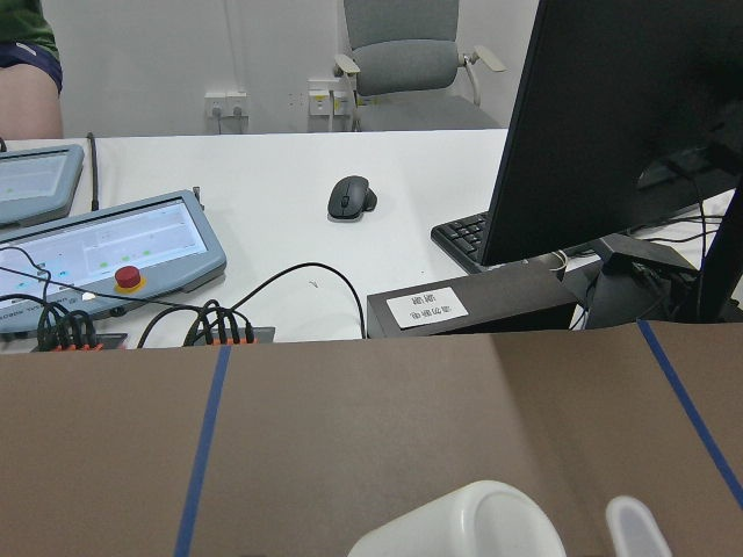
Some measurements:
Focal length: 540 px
Prompt: Looking from the camera, should the label 'the mouse is on the left of the monitor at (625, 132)' be rejected?
Response: no

Prompt: If a robot sorting these two by position mixed up its rule and ordered them right-to-left instead of left-to-right, which comes first, the monitor or the mouse?
Response: the monitor

Prompt: Towing the monitor and the mouse away from the lens together, is the mouse the trailing one?
Response: no

